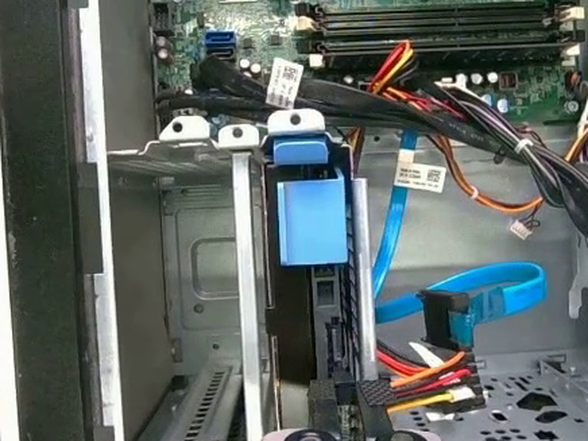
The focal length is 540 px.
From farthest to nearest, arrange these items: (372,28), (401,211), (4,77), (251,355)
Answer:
(372,28)
(401,211)
(251,355)
(4,77)

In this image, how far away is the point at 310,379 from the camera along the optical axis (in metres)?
0.172

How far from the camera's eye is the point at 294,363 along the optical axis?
0.172m

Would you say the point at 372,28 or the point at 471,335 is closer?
the point at 471,335

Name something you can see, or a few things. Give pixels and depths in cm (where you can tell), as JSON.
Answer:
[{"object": "blue data cable", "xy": [478, 296]}, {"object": "black power plug", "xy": [463, 394], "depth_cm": 18.0}]

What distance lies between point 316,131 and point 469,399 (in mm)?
105

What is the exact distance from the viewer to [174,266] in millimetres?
319

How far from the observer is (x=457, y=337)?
0.635 feet

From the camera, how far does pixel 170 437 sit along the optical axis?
8.69 inches

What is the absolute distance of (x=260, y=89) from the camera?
23.4cm

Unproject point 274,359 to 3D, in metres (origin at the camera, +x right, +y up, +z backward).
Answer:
(-0.006, -0.044, -0.172)

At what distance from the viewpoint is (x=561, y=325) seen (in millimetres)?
324

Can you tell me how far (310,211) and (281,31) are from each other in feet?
0.558

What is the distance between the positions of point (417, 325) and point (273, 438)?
8.59 inches

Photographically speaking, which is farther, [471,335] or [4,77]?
[471,335]

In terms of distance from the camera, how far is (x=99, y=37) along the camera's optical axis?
0.154 m

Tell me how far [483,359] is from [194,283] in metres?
0.181

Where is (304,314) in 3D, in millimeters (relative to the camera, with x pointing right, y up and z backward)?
(3, -30, -171)
